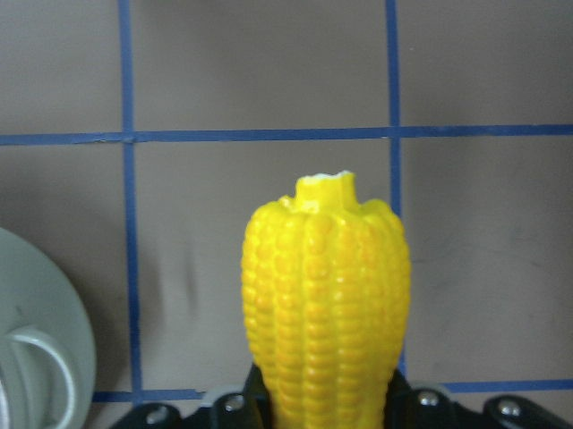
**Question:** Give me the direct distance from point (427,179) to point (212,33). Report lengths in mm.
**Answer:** 235 millimeters.

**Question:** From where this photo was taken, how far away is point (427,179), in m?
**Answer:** 0.379 meters.

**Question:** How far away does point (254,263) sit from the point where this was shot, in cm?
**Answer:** 12.2 centimeters.

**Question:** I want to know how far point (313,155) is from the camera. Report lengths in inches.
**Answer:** 14.9 inches.

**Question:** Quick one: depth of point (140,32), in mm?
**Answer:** 374 millimeters.

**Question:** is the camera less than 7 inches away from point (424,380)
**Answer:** Nope.

